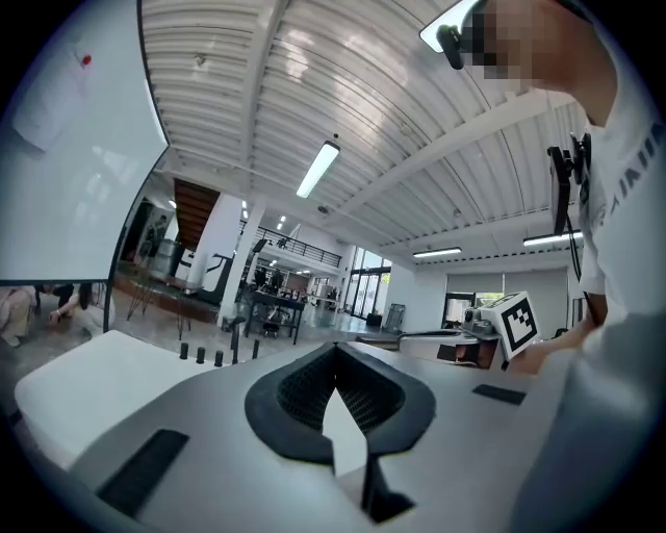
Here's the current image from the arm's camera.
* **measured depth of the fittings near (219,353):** 0.70 meters.
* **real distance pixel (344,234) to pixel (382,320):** 3.58 meters.
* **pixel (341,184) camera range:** 2.48 meters.
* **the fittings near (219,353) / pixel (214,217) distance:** 3.28 meters.
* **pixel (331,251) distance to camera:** 5.92 meters.
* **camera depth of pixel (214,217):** 2.87 meters.
